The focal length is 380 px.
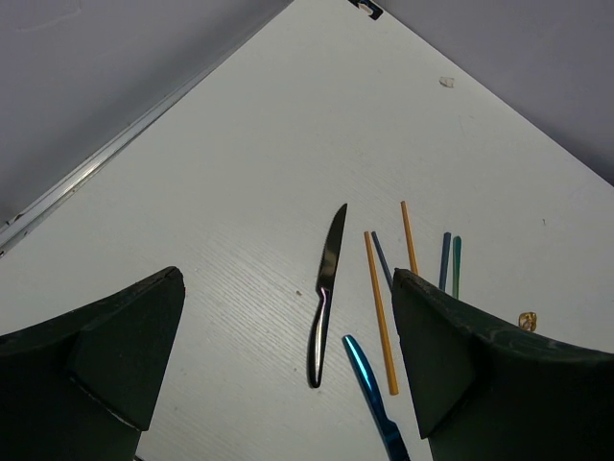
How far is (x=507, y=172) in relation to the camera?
0.575 m

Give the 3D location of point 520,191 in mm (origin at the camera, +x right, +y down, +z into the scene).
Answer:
(336, -65, 569)

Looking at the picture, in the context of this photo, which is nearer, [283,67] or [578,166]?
[283,67]

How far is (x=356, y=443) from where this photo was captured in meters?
0.380

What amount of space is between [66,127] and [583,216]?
0.727 metres

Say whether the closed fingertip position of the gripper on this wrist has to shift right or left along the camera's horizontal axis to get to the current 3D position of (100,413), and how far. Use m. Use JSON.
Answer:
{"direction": "left", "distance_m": 0.043}

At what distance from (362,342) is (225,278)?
0.545 feet

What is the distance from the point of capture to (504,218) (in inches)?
21.29

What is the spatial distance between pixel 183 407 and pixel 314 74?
449 millimetres

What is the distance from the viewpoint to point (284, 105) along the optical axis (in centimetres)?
50.1

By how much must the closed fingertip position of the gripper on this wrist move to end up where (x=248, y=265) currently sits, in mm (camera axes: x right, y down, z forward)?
(-50, 18, 264)

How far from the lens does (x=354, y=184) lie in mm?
488

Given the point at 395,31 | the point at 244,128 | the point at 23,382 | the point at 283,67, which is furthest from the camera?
the point at 395,31

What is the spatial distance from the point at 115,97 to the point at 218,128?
4.66 inches

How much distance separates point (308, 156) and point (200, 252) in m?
0.185

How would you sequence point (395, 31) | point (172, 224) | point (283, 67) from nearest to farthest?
1. point (172, 224)
2. point (283, 67)
3. point (395, 31)

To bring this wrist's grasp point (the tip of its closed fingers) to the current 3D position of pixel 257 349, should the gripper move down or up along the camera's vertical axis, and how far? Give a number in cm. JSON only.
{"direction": "down", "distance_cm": 10.1}

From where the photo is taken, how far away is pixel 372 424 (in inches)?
15.39

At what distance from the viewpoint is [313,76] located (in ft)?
1.744

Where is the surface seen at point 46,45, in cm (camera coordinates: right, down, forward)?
(-21.4, -15.9, 31.5)

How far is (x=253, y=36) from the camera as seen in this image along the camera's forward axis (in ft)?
1.727

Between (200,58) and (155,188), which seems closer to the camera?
(155,188)

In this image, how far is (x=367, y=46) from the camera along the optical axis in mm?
583

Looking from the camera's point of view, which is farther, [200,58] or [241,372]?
[200,58]

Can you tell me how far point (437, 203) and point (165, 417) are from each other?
41.5 cm

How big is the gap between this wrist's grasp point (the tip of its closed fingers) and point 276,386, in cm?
26.7

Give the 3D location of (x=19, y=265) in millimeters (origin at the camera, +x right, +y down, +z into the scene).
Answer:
(-265, 30, 352)
